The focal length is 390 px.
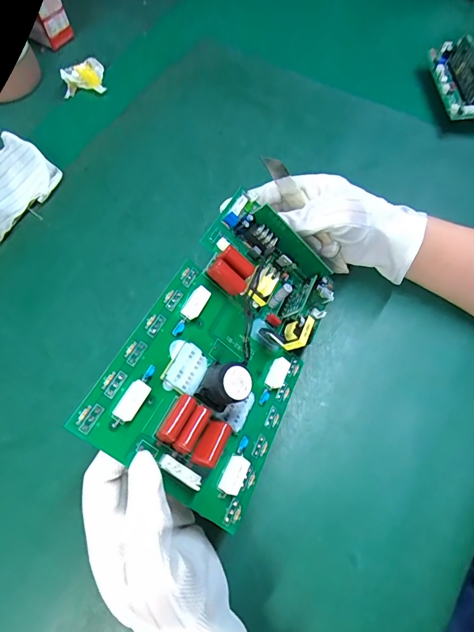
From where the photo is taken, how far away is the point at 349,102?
0.485 meters

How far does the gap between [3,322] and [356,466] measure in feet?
1.151

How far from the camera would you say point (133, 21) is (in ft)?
1.785

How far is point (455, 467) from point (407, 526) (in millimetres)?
63

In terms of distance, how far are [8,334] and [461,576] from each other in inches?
16.92

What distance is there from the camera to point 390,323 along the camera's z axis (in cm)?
37.6

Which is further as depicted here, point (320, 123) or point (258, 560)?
point (320, 123)

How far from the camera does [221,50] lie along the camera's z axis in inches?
20.80

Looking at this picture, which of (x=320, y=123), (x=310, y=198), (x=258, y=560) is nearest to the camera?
(x=258, y=560)

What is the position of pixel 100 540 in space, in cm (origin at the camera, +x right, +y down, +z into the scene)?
(-7.6, 12.6, 21.8)

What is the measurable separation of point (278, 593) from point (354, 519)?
0.078 metres

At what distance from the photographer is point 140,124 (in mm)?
480

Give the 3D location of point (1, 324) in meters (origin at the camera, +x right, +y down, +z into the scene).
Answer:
(-0.227, 0.008, 0.377)

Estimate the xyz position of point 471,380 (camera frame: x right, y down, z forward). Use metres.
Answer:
(0.211, 0.058, 0.351)

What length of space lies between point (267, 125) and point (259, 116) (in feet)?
0.047

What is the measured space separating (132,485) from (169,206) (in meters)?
0.302

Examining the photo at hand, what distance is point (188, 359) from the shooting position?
0.828 ft

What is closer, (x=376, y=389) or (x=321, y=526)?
(x=321, y=526)

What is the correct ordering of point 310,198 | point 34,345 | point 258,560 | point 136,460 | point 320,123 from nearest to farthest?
1. point 136,460
2. point 258,560
3. point 310,198
4. point 34,345
5. point 320,123

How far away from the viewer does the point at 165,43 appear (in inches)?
21.03

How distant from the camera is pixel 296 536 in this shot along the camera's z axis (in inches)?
11.80

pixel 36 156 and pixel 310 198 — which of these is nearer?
pixel 310 198

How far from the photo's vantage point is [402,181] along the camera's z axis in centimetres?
49.5
